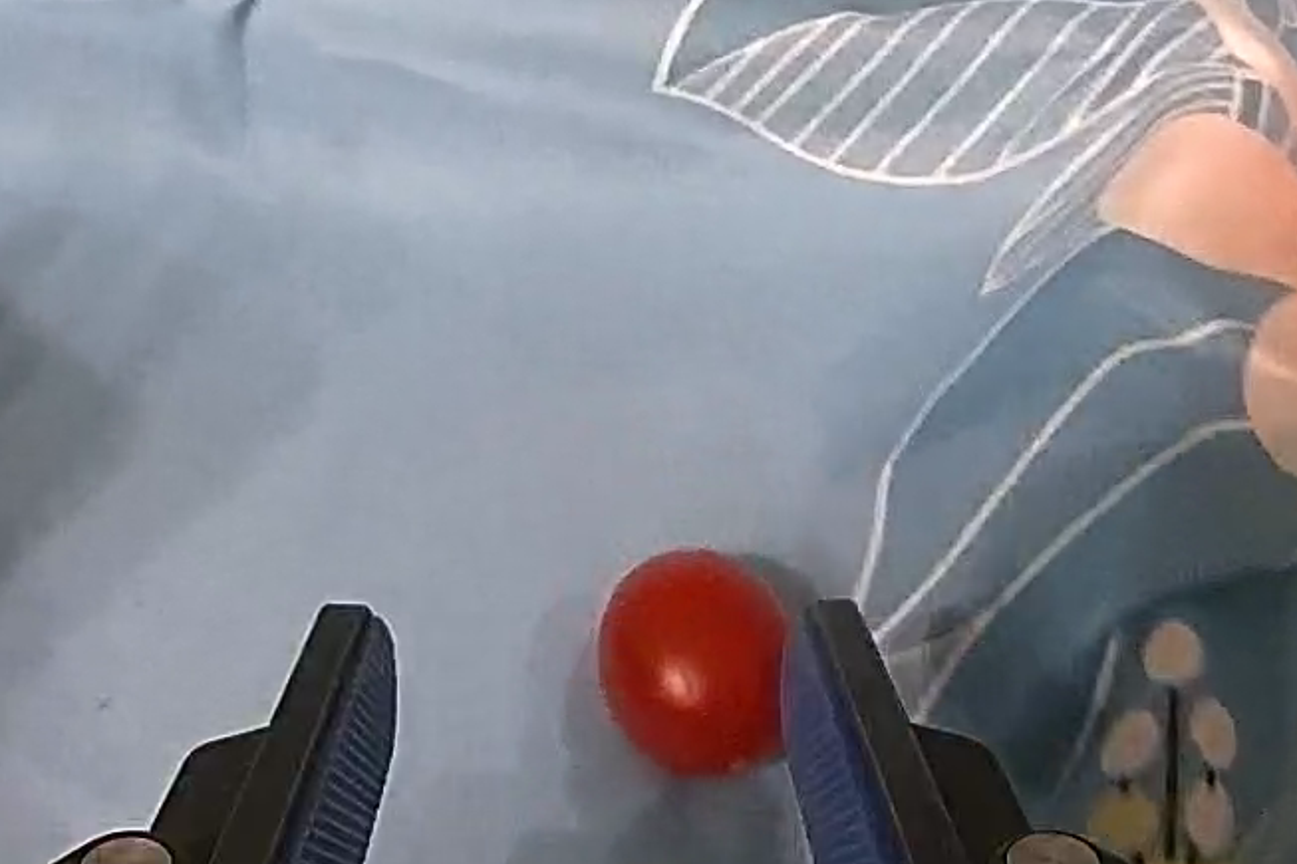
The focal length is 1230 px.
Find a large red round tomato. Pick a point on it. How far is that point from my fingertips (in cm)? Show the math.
Where the fingertips would meet: pixel (608, 658), depth ~ 12.9 cm
Large red round tomato: pixel (698, 640), depth ~ 14.4 cm
Forward = object depth - fingertip depth = 14.4 - 12.9 = 1.5 cm
Right of the fingertips ~ 1.1 cm
Down from the fingertips ~ 0.2 cm
Distance = sqrt(forward**2 + right**2 + down**2) = sqrt(1.5**2 + 1.1**2 + 0.2**2) = 1.9 cm
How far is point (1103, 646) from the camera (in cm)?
12.7
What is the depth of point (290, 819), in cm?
8.1
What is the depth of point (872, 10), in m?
0.193
